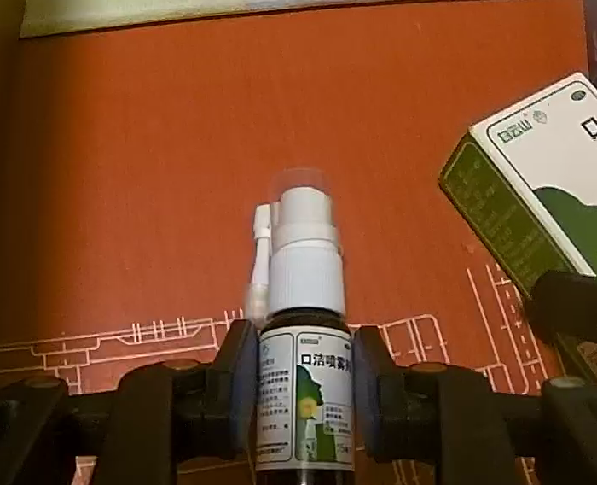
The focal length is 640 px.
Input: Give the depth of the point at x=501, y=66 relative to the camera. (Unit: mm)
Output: 235
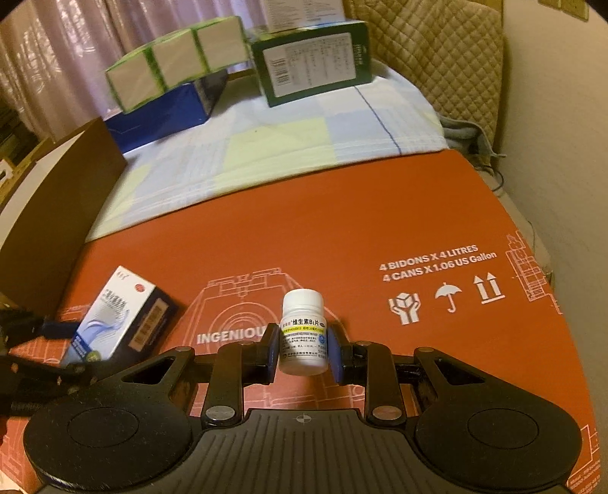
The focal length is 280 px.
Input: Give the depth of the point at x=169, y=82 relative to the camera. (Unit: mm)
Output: 381
